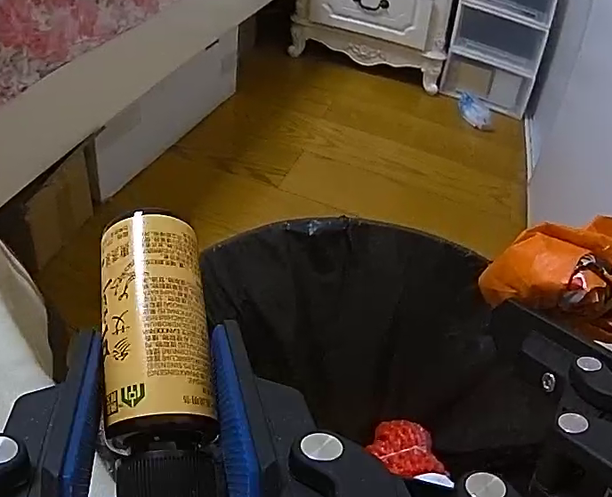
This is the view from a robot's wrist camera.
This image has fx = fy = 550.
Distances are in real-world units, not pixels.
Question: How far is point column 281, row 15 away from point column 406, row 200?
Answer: 0.95 metres

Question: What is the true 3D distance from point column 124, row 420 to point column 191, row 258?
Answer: 0.04 metres

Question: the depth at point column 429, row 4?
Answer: 1.59 metres

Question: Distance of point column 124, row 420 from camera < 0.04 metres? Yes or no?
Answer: No

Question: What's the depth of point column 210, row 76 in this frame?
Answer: 1.40 metres

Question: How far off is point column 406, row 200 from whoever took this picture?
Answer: 1.35 metres

